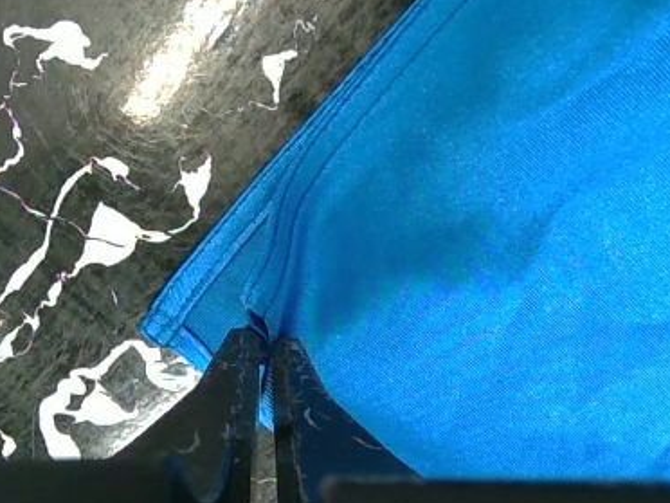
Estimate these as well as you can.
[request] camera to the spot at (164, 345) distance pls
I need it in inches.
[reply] Estimated at 7.2in.
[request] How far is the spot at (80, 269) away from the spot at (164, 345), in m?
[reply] Looks like 0.030m.
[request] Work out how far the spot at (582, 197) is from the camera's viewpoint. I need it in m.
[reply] It's 0.143m away.
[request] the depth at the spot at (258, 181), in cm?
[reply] It's 15.7cm away.
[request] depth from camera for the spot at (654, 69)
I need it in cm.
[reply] Estimated at 12.8cm.
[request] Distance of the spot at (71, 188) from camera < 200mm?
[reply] Yes
